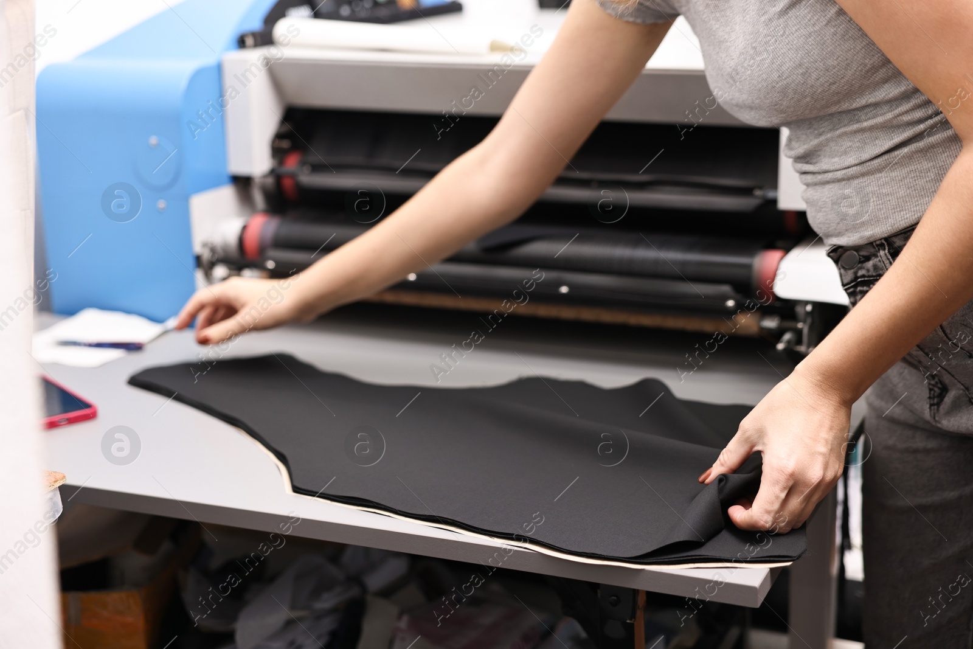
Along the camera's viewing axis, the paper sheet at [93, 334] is 178 centimetres out.
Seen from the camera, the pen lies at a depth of 175 centimetres.
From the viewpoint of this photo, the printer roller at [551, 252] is 164 centimetres away.
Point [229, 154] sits 181 centimetres from the camera.
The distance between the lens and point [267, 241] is 177 centimetres.
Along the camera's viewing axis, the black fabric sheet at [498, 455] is 142 centimetres out.
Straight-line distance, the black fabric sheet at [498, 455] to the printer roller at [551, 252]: 32 centimetres.
